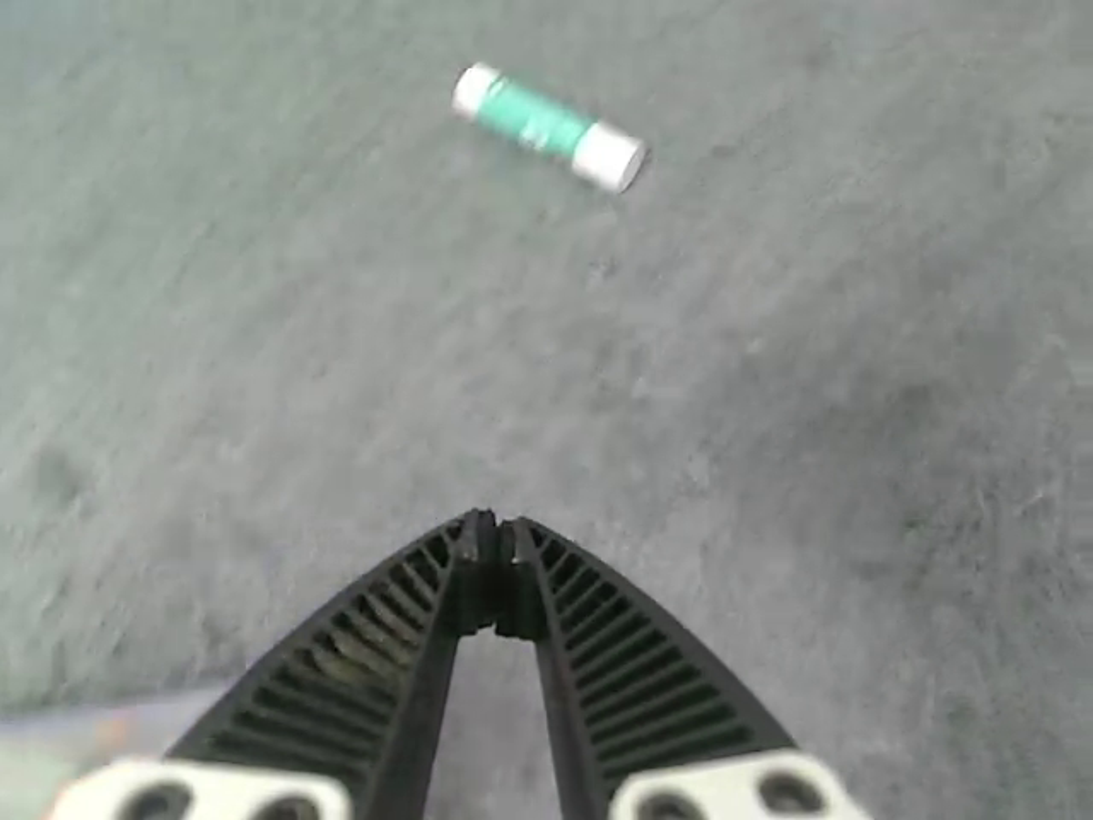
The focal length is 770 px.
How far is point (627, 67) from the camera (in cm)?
33.7
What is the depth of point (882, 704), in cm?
25.4
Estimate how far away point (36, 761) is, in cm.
28.6
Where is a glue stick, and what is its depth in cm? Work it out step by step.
Pixel: (550, 125)
Opposite edges: (458, 82), (637, 171)
Size in pixels = sqrt((637 - 458)**2 + (171 - 82)**2) = 200 px
True size ~ 8.9 cm
Depth = focal length * true size / size in pixels = 770 * 8.9 / 200 = 34.3 cm
